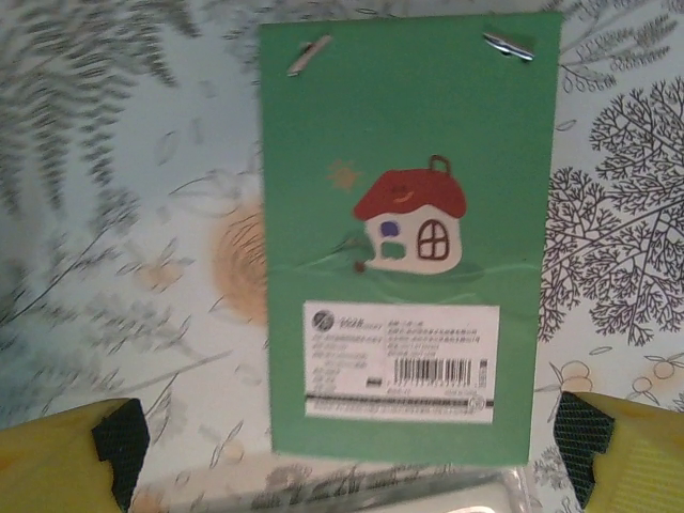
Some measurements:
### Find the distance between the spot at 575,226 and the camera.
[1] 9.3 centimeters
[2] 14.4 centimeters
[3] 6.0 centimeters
[2] 14.4 centimeters

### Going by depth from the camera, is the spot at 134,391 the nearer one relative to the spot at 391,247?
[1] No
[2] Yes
[1] No

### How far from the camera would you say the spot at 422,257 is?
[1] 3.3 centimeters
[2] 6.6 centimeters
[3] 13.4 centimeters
[3] 13.4 centimeters

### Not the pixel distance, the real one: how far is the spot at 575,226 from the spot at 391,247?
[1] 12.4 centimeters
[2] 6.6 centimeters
[2] 6.6 centimeters

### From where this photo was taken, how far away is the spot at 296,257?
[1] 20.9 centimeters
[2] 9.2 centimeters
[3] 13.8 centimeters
[3] 13.8 centimeters

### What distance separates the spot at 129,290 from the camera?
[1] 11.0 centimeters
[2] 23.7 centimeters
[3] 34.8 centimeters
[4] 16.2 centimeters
[4] 16.2 centimeters

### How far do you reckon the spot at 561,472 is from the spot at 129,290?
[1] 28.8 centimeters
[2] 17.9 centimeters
[2] 17.9 centimeters

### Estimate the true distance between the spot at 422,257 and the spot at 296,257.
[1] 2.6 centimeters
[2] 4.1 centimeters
[2] 4.1 centimeters

